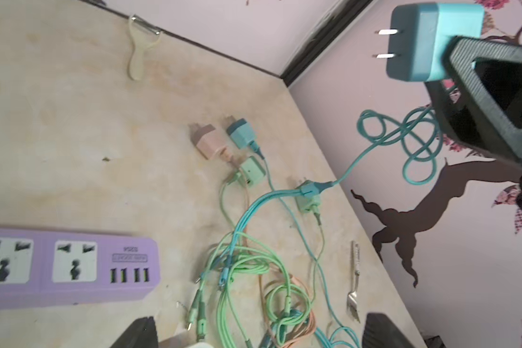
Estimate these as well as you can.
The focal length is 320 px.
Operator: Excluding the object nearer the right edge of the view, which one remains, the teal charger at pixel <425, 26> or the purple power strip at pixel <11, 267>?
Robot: the purple power strip
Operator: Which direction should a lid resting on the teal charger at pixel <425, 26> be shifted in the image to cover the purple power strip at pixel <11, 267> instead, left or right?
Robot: left
